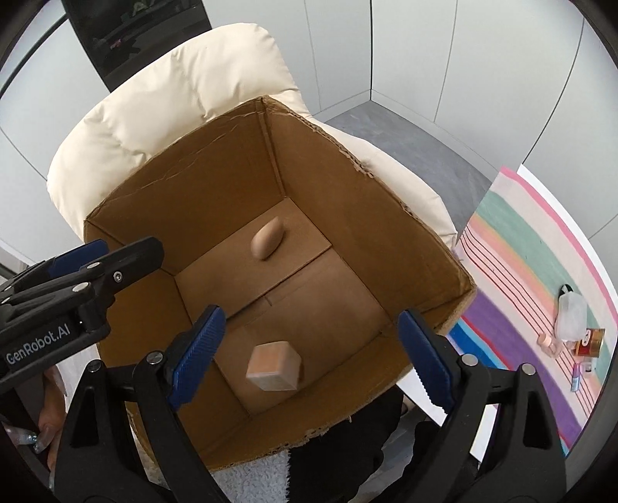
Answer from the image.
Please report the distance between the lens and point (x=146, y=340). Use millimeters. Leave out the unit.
204
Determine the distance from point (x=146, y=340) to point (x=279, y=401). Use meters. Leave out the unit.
0.204
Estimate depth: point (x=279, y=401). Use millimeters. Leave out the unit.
291
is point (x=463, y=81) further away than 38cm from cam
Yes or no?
Yes
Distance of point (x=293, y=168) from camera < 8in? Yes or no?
No
